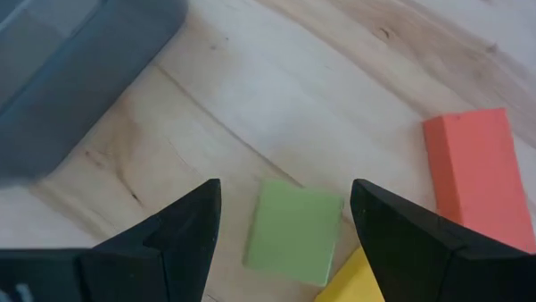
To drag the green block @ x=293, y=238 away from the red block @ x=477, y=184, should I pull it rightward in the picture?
no
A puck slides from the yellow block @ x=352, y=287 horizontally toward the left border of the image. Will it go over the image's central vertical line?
yes
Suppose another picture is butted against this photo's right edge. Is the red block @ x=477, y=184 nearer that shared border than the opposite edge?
yes
